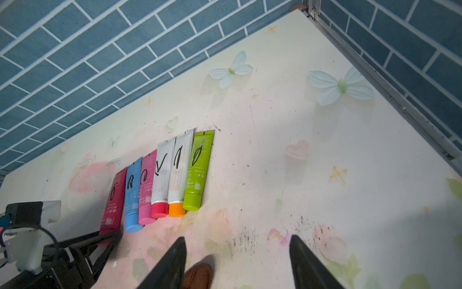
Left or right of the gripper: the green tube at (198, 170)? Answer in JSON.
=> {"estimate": "left"}
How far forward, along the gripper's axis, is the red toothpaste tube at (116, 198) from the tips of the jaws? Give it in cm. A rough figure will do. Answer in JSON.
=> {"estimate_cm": 20}
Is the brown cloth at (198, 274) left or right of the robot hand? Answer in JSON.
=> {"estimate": "left"}
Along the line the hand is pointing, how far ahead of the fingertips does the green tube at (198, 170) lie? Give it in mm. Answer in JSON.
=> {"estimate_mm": 193}
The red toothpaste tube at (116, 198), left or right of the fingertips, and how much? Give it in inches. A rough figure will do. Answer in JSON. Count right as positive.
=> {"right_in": -10}
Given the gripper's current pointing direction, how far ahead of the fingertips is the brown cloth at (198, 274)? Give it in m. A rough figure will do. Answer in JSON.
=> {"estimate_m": 0.08}
